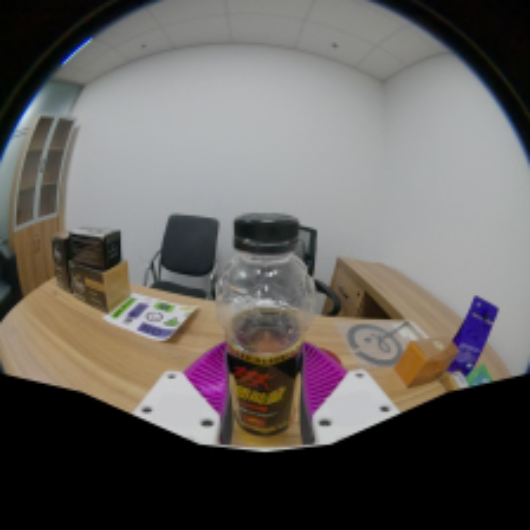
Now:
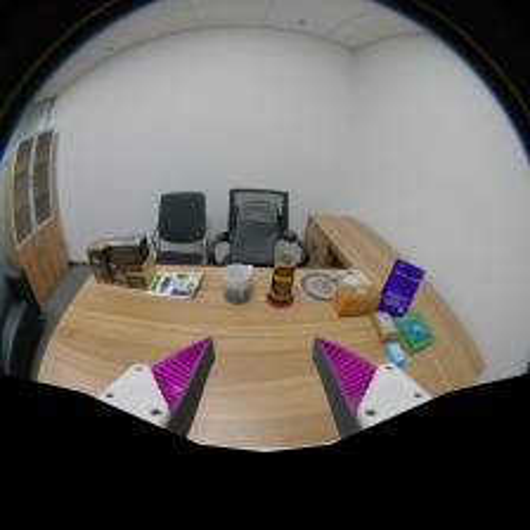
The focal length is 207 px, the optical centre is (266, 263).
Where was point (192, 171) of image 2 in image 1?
[209, 195]
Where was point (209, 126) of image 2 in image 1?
[233, 147]
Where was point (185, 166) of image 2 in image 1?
[202, 189]
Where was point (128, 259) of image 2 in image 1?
[89, 259]
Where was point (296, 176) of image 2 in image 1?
[324, 215]
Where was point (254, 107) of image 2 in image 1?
[284, 132]
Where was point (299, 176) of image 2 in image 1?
[327, 215]
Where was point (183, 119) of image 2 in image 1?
[206, 136]
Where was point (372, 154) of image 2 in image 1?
[408, 192]
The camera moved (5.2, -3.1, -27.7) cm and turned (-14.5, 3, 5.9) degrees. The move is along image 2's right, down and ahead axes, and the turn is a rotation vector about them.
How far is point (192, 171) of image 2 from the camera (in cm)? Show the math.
Same point in image 1: (209, 195)
Lens distortion: too large to triangulate
Depth by eye ≈ 155.6 cm
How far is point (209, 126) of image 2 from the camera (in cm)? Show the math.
Same point in image 1: (233, 147)
Lens distortion: too large to triangulate
Depth by eye ≈ 137.2 cm
